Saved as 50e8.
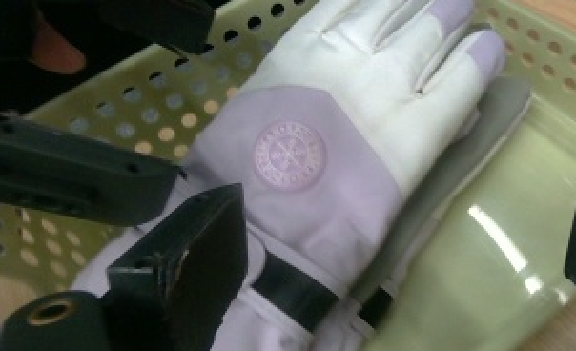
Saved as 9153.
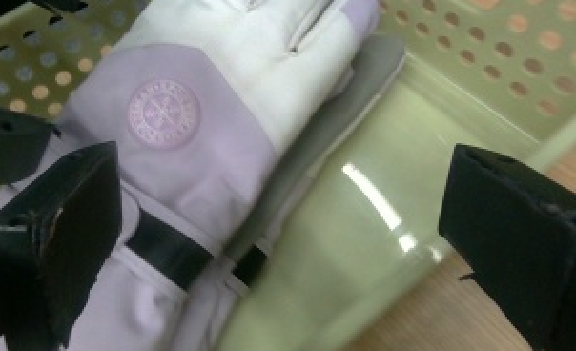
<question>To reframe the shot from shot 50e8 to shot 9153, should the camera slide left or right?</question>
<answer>right</answer>
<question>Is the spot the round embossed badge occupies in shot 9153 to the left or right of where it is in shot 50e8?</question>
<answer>left</answer>
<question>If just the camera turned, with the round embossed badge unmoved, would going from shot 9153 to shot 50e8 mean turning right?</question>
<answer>no</answer>
